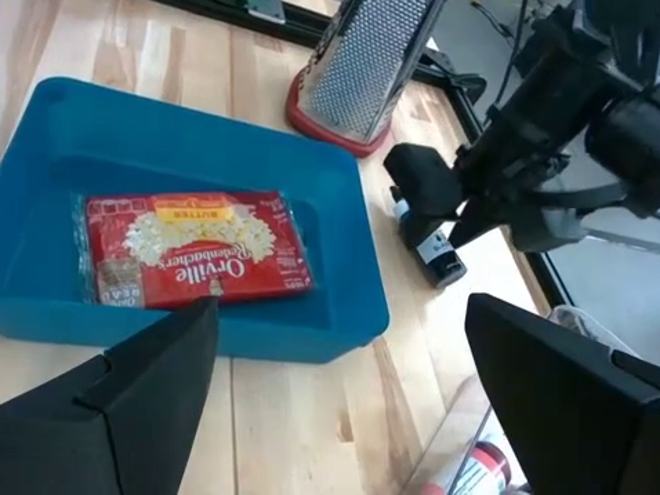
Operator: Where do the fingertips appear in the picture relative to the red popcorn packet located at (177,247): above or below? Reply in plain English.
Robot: The fingertips appear below the red popcorn packet located at (177,247) in the picture.
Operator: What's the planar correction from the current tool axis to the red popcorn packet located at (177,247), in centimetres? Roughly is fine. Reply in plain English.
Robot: The alignment correction needed for the red popcorn packet located at (177,247) in the gripper's frame is 11 cm to the left and 6 cm down.
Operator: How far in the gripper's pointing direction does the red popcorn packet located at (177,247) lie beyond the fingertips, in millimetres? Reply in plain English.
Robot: Only counting the approach direction, the red popcorn packet located at (177,247) is forward of the fingertip plane by 215 mm.
